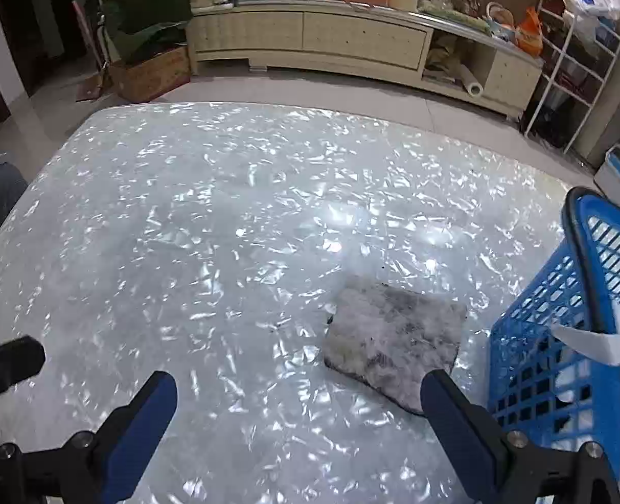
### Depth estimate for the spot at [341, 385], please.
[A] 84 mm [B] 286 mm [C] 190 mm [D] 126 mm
[C]

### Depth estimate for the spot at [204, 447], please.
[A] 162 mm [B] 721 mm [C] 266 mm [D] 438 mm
[A]

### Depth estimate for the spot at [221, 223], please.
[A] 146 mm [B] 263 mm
[B]

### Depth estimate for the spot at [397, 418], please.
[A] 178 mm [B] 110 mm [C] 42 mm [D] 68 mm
[A]

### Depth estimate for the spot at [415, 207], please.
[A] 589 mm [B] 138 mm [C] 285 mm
[C]

